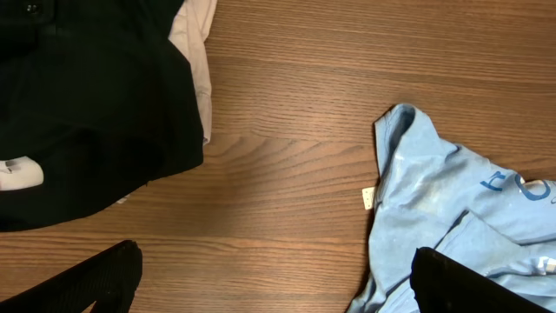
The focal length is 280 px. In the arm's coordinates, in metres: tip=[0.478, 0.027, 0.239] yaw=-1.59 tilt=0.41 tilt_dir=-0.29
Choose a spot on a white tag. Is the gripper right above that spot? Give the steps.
White tag: pixel (18, 172)
Where the gripper would land: (254, 173)
Gap right in the picture ≈ -0.161 m
Gap up in the picture ≈ 0.017 m
Picture right, in the arm's axes = (cos(yaw), sin(yaw)) = (cos(-1.59), sin(-1.59)) = (-0.019, -1.000)
Picture up, in the arm's axes = (-sin(yaw), cos(yaw)) = (1.000, -0.019)
Move = gap right · picture right + gap up · picture up = -0.161 · (-0.019, -1.000) + 0.017 · (1.000, -0.019) = (0.020, 0.161) m
Goal = tip + move = (0.478, 0.027) + (0.020, 0.161) = (0.498, 0.188) m
Distance to move = √(0.020² + 0.161²) = 0.162 m
Lined up (within 0.02 m)? 0.162 ≥ 0.02, so no
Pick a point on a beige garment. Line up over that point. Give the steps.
Beige garment: pixel (199, 52)
Where the gripper would land: (254, 173)
Gap right in the picture ≈ -0.052 m
Gap up in the picture ≈ 0.118 m
Picture right, in the arm's axes = (cos(yaw), sin(yaw)) = (cos(-1.59), sin(-1.59)) = (-0.019, -1.000)
Picture up, in the arm's axes = (-sin(yaw), cos(yaw)) = (1.000, -0.019)
Move = gap right · picture right + gap up · picture up = -0.052 · (-0.019, -1.000) + 0.118 · (1.000, -0.019) = (0.119, 0.050) m
Goal = tip + move = (0.478, 0.027) + (0.119, 0.050) = (0.597, 0.077) m
Distance to move = √(0.119² + 0.050²) = 0.129 m
Lined up before the move (within 0.02 m)? 0.129 ≥ 0.02, so no
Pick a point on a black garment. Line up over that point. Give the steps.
Black garment: pixel (87, 113)
Where the gripper would land: (254, 173)
Gap right in the picture ≈ -0.109 m
Gap up in the picture ≈ 0.056 m
Picture right, in the arm's axes = (cos(yaw), sin(yaw)) = (cos(-1.59), sin(-1.59)) = (-0.019, -1.000)
Picture up, in the arm's axes = (-sin(yaw), cos(yaw)) = (1.000, -0.019)
Move = gap right · picture right + gap up · picture up = -0.109 · (-0.019, -1.000) + 0.056 · (1.000, -0.019) = (0.058, 0.108) m
Goal = tip + move = (0.478, 0.027) + (0.058, 0.108) = (0.536, 0.135) m
Distance to move = √(0.058² + 0.108²) = 0.123 m
Lined up before the move (within 0.02 m)? 0.123 ≥ 0.02, so no
